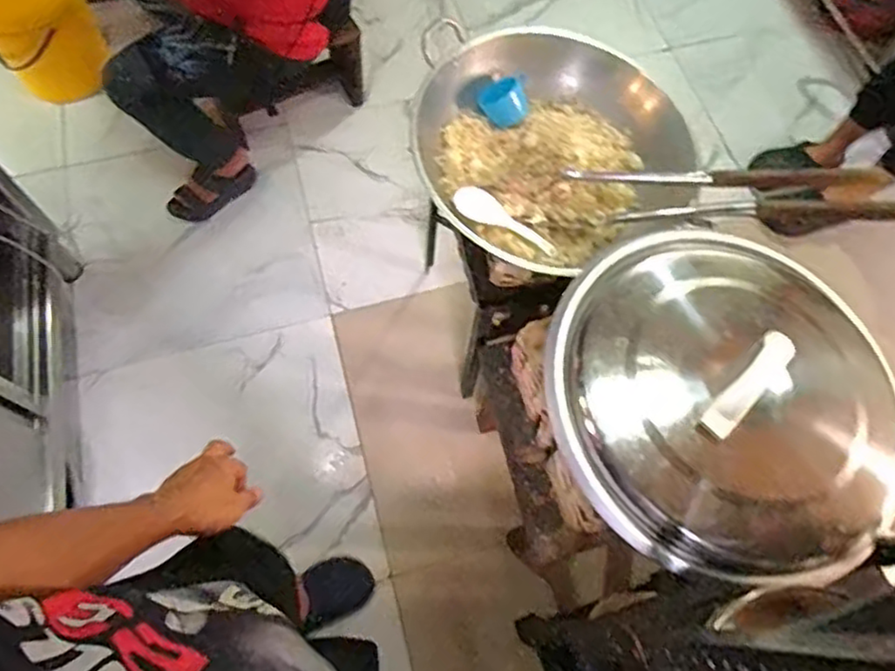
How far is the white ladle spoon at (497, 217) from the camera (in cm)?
105.0
